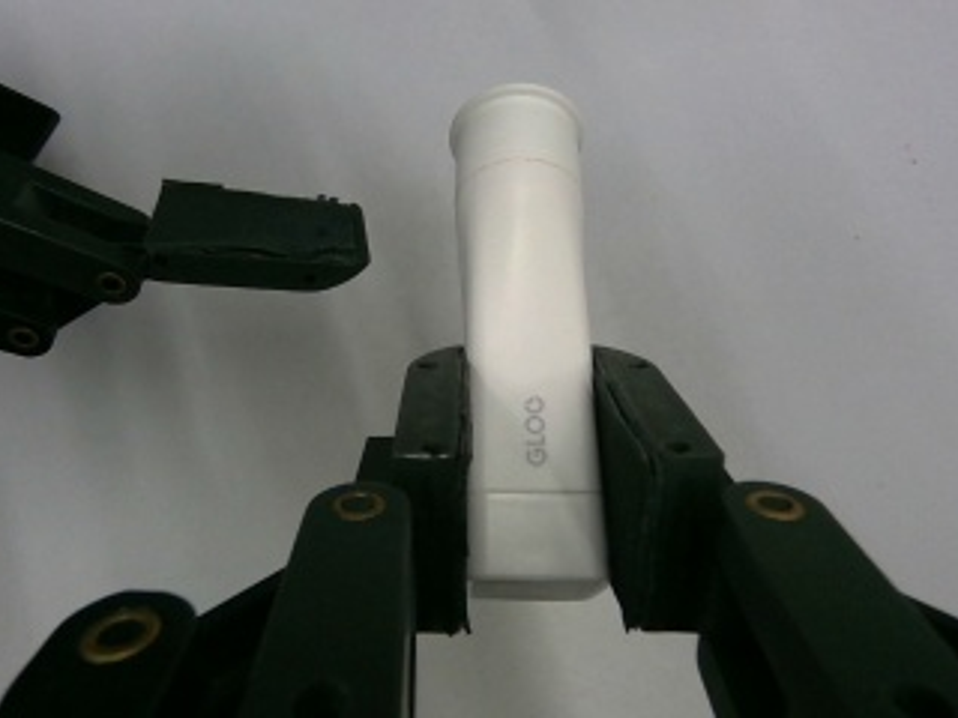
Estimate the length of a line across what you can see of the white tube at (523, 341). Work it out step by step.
Actual size: about 1.6 cm
Opposite edges: (467, 344), (587, 339)
Size in the image = sqrt((587 - 467)^2 + (344 - 339)^2) = 120 px
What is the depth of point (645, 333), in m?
0.197
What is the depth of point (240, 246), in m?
0.122
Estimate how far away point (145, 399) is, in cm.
18.5
